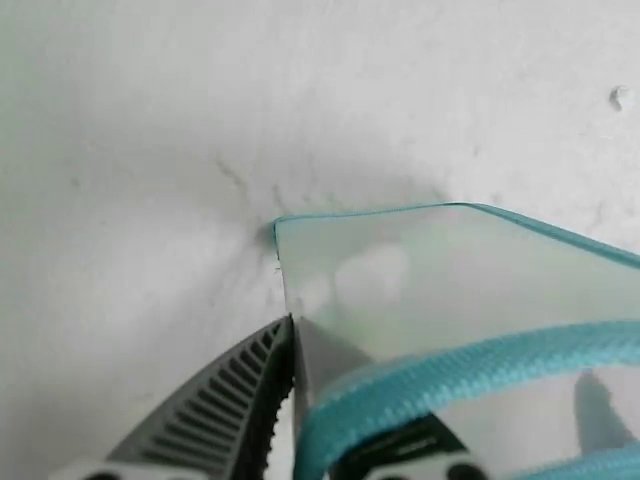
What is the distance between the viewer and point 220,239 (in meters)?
0.28

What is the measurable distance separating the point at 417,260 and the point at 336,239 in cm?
4.7

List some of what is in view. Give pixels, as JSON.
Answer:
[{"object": "woven teal zipper band", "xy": [449, 374]}]

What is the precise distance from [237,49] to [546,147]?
20.3 centimetres

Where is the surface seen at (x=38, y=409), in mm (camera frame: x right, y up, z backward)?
(-166, -99, -267)

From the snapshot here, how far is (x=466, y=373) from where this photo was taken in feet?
0.30

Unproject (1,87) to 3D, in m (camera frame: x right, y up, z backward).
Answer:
(-0.202, 0.099, -0.286)

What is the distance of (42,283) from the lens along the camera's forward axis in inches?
10.78

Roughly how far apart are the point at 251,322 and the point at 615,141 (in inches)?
9.87

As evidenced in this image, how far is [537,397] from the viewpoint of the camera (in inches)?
9.71

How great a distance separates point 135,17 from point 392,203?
203mm

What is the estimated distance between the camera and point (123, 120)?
0.28 m

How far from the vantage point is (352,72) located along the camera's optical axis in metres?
0.29

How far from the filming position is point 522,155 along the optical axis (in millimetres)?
280

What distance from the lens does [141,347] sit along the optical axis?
270 mm
